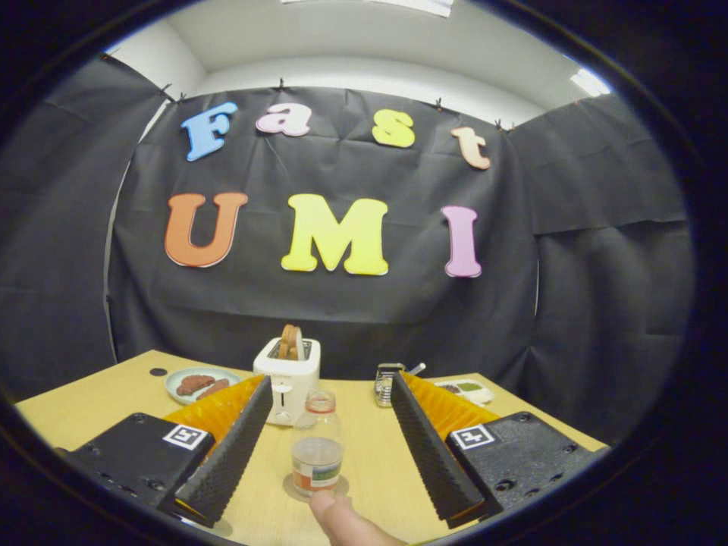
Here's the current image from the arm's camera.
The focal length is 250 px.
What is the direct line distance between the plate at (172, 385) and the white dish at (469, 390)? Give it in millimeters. Close to 768 mm.
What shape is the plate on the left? Round
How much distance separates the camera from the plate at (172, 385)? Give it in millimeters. I'd say 392 mm.
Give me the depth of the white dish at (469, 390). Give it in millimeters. Depth: 578 mm.
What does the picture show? A wide-angle view of a gripper over a wooden table with a toaster, a clear bottle and dishes, a fingertip by the bottle, and colourful letters on a black curtain behind.
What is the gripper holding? The gripper is open and isn't holding anything.
